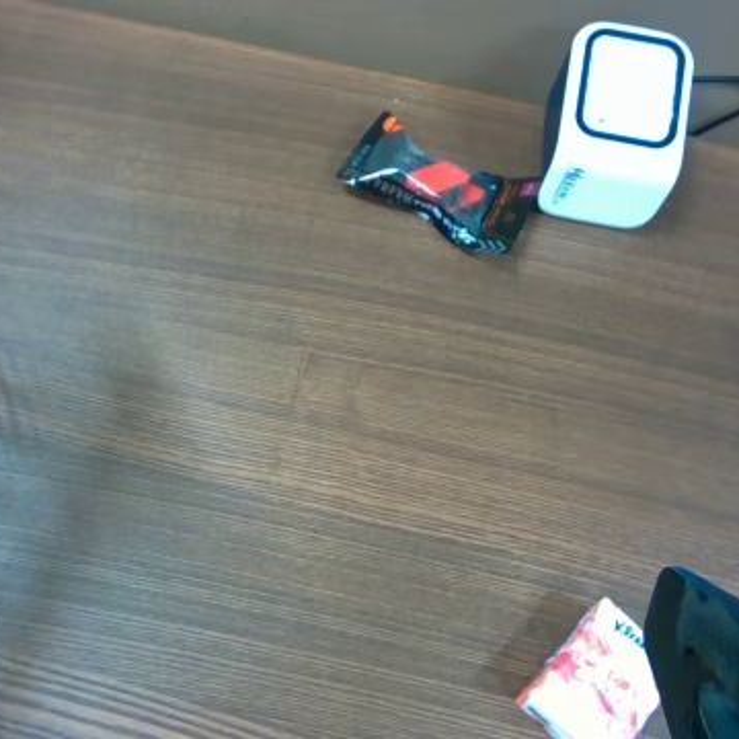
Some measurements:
Input: Vertical offset of the pink-orange tissue pack w.r.t. gripper axis, tool frame. Roughly is fine.
Output: Down by 23 cm.
Input: Operator question: is the pink-orange tissue pack on the right of the gripper? (Y/N)
Output: Y.
Input: Would the hand remain short of the pink-orange tissue pack following a 30 cm forward move along its axis? (Y/N)
Output: N.
